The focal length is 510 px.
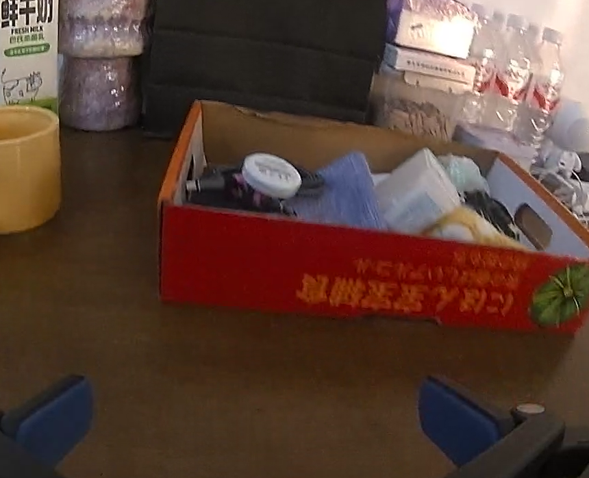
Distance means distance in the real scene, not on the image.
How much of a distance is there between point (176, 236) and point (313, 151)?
0.251 m

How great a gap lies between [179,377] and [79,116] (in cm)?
41.6

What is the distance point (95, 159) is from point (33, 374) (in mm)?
309

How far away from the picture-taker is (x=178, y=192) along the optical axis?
319mm

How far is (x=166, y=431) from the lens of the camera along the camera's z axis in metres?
0.232

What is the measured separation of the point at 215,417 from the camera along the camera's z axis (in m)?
0.247

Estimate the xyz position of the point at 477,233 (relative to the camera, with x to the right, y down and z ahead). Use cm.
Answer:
(13.5, -0.4, 36.2)

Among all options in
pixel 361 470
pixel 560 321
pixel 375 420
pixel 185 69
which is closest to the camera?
pixel 361 470

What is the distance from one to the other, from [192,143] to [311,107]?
22.1cm

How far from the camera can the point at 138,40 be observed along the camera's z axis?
0.530m

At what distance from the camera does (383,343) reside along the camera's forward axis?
0.323 metres

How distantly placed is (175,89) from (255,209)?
0.928 ft

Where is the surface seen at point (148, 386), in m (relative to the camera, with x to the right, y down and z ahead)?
(-0.077, 0.078, 0.256)

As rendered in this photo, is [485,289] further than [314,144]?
No

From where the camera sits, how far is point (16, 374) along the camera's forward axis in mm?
240

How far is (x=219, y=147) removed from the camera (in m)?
0.501

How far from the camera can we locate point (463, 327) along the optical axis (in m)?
0.351

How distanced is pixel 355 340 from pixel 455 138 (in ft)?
1.388

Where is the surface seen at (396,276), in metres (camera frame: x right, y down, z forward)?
(0.064, 0.023, 0.318)

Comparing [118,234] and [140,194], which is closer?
[118,234]

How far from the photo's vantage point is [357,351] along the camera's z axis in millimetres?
311

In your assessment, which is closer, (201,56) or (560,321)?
(560,321)

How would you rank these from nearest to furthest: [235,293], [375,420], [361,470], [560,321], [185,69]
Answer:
[361,470] → [375,420] → [235,293] → [560,321] → [185,69]
